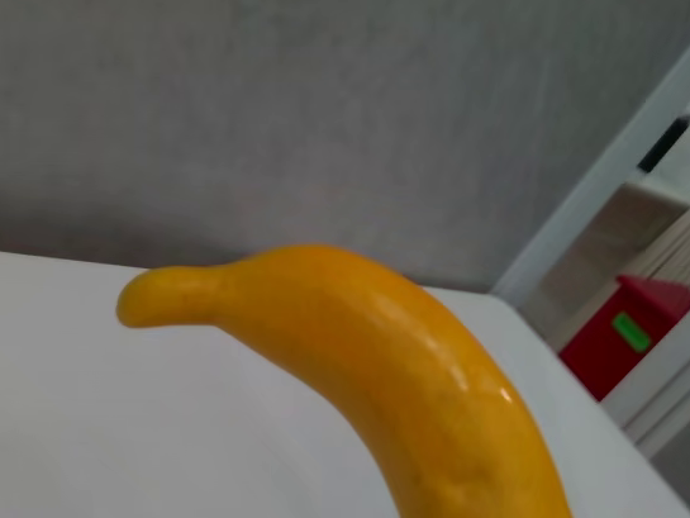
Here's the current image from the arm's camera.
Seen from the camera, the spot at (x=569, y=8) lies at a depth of 56.8 cm.
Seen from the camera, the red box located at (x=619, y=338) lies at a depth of 178.7 cm.
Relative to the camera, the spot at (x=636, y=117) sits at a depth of 69.9 cm.
